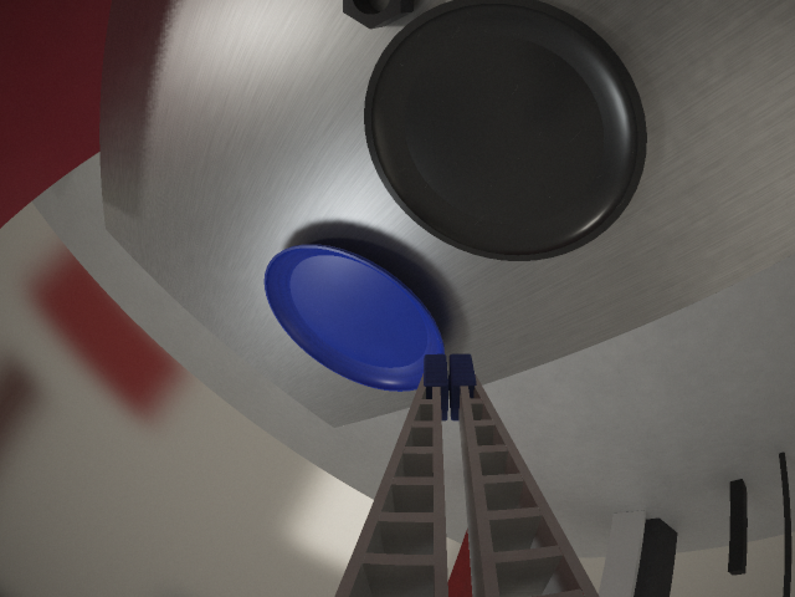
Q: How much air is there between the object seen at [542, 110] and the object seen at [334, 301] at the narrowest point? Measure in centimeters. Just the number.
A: 4.8
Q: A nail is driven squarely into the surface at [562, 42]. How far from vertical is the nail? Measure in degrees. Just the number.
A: 20
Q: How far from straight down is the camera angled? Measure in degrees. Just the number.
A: 50
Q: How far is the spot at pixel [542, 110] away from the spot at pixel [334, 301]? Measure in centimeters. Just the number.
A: 24.3
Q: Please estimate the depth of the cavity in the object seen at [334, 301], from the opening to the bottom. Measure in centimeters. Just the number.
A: 1.5
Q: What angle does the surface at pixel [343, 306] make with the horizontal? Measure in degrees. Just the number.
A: 0
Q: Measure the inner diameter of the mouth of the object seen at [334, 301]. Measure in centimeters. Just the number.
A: 18.0
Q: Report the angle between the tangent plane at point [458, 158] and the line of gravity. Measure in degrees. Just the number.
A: 90
